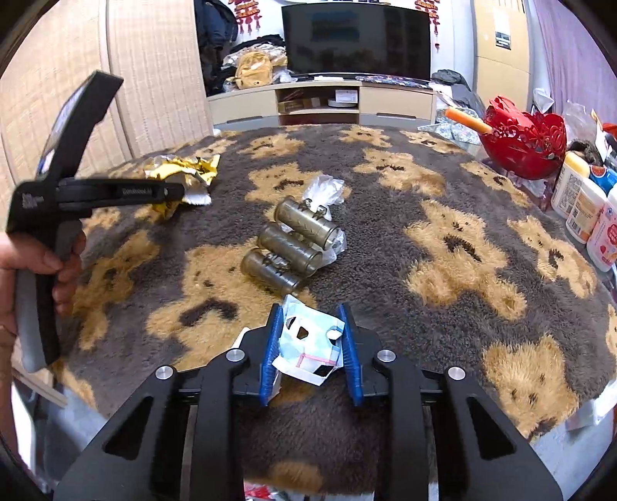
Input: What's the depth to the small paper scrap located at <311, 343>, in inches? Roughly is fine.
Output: 4 inches
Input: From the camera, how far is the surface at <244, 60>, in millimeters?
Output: 1124 millimeters
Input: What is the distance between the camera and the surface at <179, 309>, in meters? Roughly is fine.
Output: 0.14 meters
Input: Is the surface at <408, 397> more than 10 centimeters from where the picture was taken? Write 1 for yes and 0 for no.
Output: 0
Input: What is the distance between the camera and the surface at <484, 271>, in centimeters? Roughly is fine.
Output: 14 centimeters
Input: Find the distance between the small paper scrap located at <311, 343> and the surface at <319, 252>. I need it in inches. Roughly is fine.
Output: 2 inches
